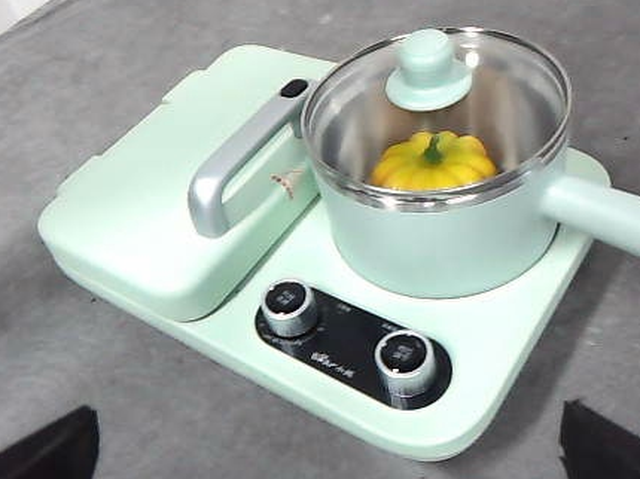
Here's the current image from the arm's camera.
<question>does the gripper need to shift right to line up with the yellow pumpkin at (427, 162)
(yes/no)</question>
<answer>Yes.</answer>
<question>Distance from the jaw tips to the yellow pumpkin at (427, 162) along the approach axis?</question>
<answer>31.5cm.</answer>
